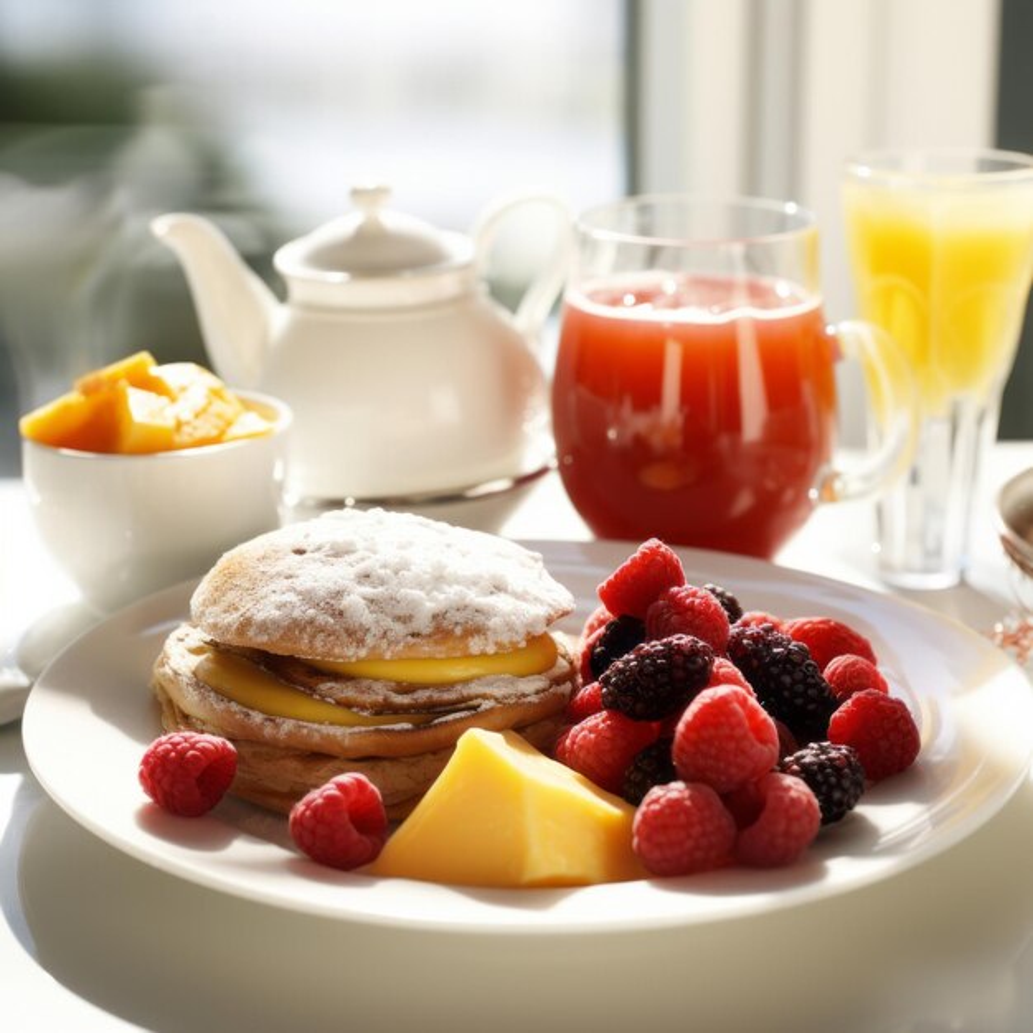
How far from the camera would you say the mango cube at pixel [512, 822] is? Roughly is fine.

The camera sees the mango cube at pixel [512, 822] at a depth of 589 mm.

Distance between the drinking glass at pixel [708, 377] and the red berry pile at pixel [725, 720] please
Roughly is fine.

The real-world distance between the drinking glass at pixel [708, 377] and the red berry pile at pixel [725, 720] is approximately 211 mm.

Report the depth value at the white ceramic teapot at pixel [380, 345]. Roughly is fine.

The camera is separated from the white ceramic teapot at pixel [380, 345] by 822 mm.

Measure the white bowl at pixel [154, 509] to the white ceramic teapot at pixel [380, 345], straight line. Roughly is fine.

Going straight from the white bowl at pixel [154, 509] to the white ceramic teapot at pixel [380, 345] covers 108 mm.

